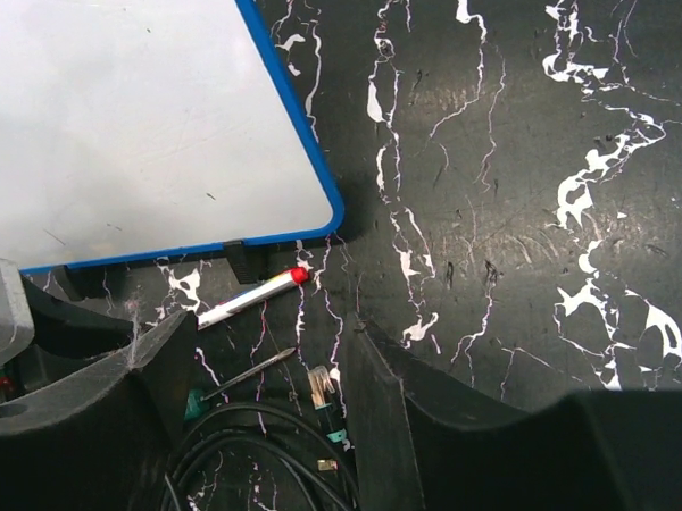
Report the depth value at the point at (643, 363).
~24.9 centimeters
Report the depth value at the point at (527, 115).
~27.8 centimeters
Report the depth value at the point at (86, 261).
~34.4 centimeters
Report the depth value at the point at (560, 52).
~27.5 centimeters
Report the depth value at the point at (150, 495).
~9.4 centimeters
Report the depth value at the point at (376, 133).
~30.6 centimeters
